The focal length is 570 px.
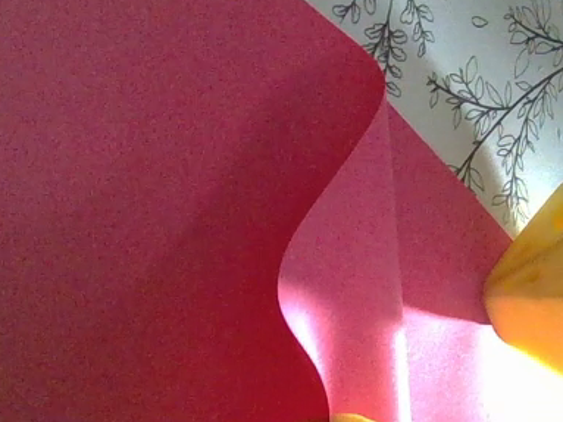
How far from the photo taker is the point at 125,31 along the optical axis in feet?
0.291

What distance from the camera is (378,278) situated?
0.115 metres

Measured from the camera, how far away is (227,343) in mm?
98

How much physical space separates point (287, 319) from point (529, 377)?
0.082 metres

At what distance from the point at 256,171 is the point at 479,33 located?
6.8 centimetres

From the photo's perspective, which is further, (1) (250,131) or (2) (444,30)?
(2) (444,30)

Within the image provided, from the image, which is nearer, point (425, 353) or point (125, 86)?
point (125, 86)

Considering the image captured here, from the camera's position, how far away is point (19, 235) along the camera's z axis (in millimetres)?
82

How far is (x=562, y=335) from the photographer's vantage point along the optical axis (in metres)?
0.114

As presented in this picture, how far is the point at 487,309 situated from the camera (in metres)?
0.133

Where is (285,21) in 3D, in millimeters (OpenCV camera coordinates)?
(1, -34, 104)

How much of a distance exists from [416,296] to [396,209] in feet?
0.065

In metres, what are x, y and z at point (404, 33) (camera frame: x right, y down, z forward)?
(0.026, -0.037, 0.119)

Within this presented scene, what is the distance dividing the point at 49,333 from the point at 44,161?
0.025m

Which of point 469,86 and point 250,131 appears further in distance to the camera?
point 469,86

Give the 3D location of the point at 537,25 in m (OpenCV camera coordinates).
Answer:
(0.065, -0.047, 0.143)

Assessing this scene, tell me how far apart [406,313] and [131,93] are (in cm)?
7.0

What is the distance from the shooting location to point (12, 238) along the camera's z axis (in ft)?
0.266

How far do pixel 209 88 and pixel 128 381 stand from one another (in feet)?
0.159

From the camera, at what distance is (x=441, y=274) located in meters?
0.126

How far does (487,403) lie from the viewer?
0.447 ft
